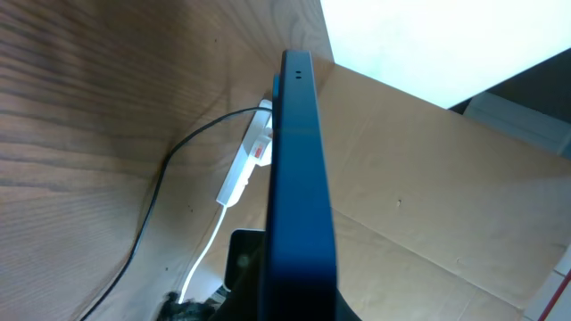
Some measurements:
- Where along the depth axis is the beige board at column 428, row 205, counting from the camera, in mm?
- About 830 millimetres.
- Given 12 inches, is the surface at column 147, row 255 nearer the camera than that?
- no
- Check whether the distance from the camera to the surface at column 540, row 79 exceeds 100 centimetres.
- no
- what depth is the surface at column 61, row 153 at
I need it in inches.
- About 8.1 inches from the camera.
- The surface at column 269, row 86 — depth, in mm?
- 511 millimetres.
